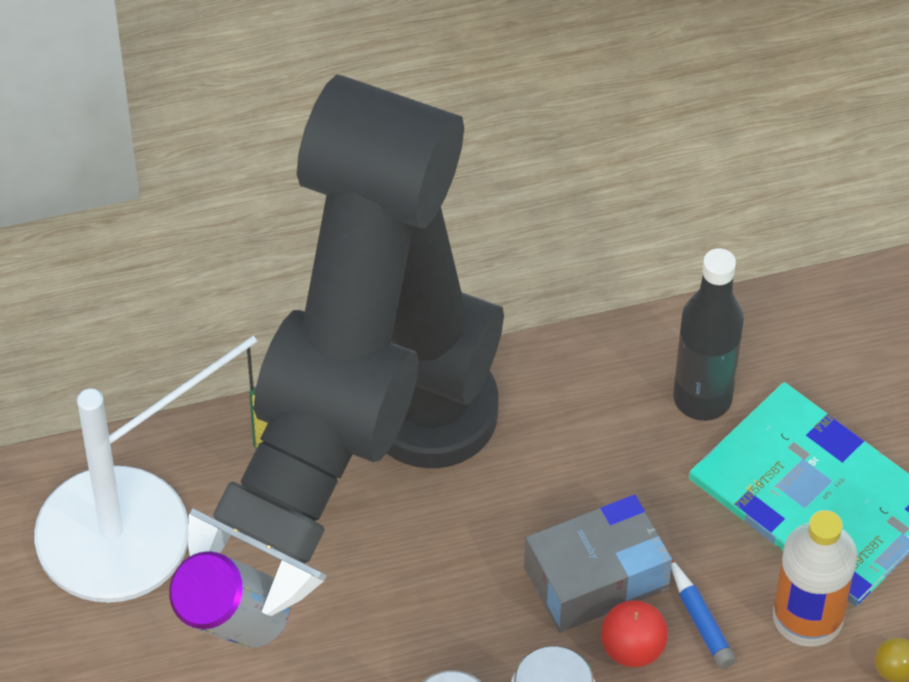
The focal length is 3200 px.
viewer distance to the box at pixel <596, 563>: 3.04 m
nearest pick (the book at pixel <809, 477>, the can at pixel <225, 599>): the can
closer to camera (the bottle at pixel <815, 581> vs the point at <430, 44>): the bottle at pixel <815, 581>
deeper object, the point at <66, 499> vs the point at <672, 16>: the point at <672, 16>
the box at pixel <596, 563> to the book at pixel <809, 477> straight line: 0.25 m
